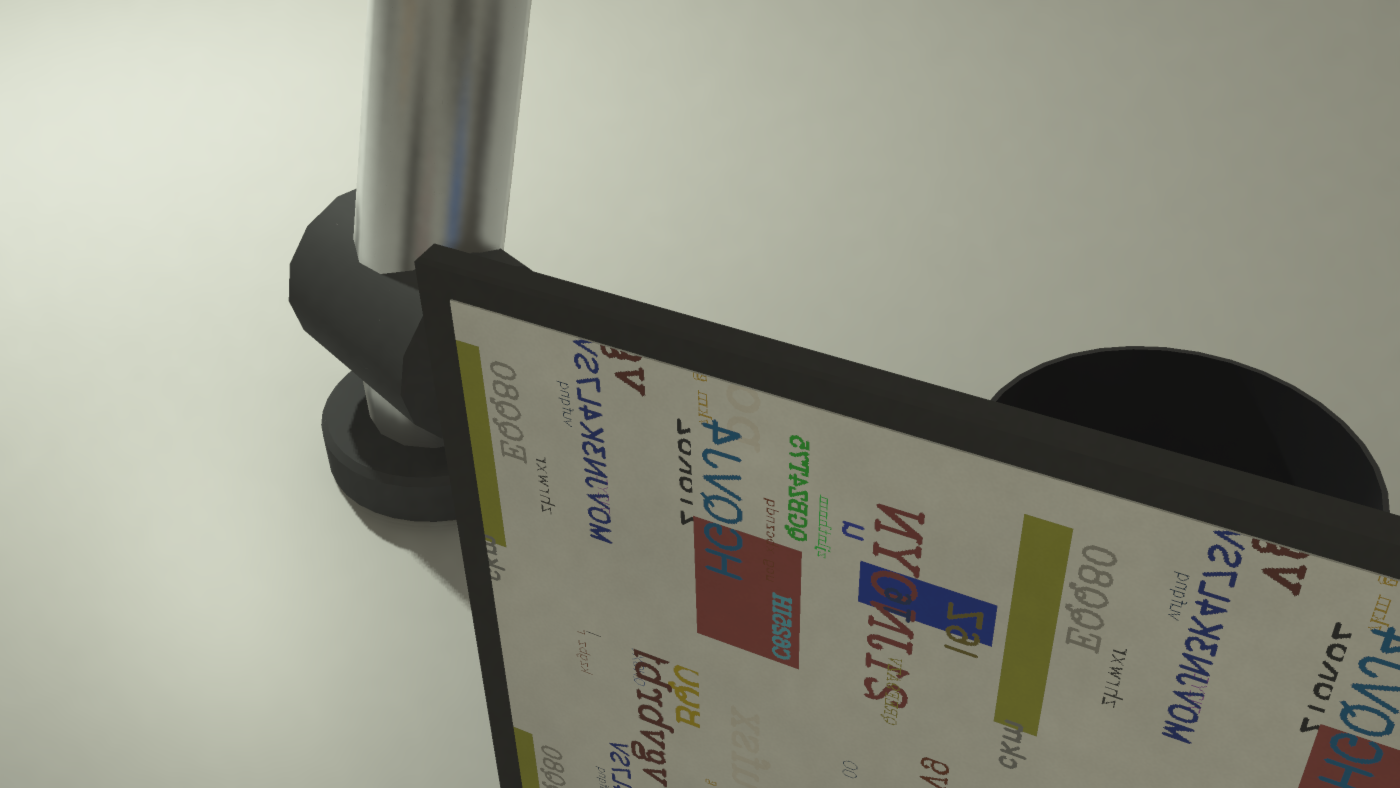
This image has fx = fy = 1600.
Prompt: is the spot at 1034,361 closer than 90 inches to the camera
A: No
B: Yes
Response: B

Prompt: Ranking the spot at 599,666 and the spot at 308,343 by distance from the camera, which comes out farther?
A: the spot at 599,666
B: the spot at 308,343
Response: B

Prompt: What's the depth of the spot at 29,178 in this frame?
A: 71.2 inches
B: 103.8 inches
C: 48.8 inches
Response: C

